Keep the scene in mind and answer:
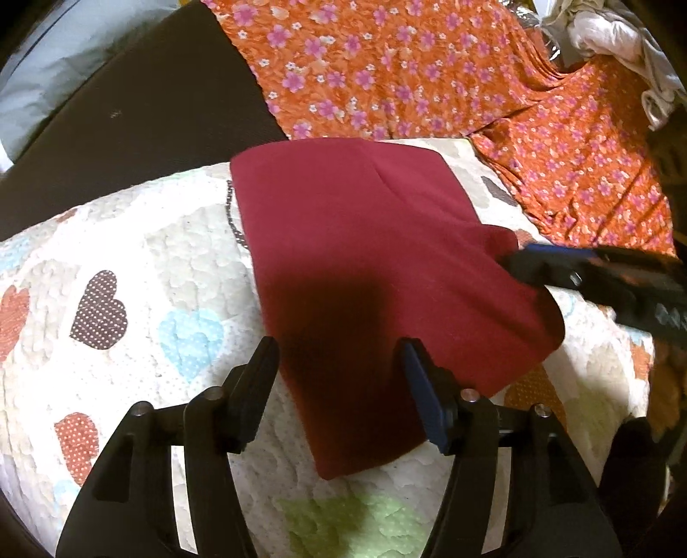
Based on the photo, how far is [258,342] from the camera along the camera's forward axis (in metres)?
0.171

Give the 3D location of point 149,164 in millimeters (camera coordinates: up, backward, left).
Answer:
(161, -268, 262)

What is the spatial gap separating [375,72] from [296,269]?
1.191 ft

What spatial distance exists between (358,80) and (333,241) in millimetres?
325

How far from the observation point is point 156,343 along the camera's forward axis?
0.154 meters

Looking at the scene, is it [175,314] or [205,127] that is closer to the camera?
[175,314]

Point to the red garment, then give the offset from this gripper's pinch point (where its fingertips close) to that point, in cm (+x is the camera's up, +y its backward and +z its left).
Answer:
(378,274), offset (3.8, -1.7, -2.2)

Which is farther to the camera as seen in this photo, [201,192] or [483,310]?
[201,192]

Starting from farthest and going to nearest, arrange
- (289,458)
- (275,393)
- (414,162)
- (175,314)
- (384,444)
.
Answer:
(414,162), (175,314), (275,393), (289,458), (384,444)

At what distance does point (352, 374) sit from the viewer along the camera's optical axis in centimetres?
12.1

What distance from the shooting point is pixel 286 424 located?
13.9 cm

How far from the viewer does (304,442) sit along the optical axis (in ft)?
0.437

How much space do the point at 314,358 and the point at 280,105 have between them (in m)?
0.347

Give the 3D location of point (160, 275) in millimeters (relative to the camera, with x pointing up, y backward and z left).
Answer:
(4, -184, 150)

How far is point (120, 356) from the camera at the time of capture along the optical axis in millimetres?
140

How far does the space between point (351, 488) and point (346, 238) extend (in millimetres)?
148

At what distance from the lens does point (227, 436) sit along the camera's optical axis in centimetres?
6.0

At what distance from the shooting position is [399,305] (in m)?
0.139
